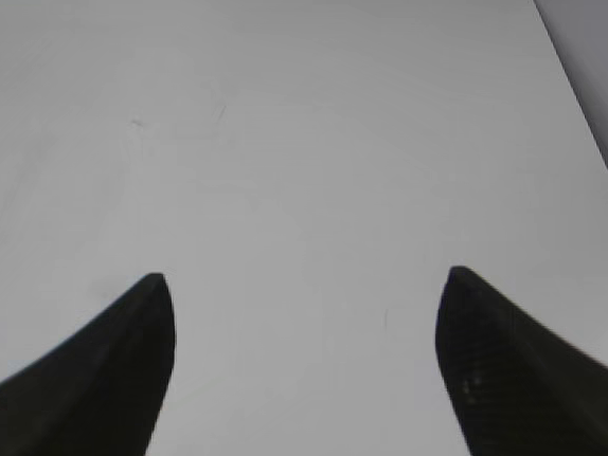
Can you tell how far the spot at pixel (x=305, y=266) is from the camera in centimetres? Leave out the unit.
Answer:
36.8
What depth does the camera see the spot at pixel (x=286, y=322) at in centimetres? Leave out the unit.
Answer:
34.2
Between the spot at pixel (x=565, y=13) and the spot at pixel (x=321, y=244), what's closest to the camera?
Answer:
spot at pixel (x=321, y=244)
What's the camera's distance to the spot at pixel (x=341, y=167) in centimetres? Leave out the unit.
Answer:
42.4
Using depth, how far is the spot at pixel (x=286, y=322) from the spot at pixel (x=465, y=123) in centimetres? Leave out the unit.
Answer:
25.4
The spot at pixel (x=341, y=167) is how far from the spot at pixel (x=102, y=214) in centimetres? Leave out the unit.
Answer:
18.6
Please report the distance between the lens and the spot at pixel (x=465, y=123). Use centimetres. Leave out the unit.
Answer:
46.6
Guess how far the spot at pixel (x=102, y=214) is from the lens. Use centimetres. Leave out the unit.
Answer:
38.0
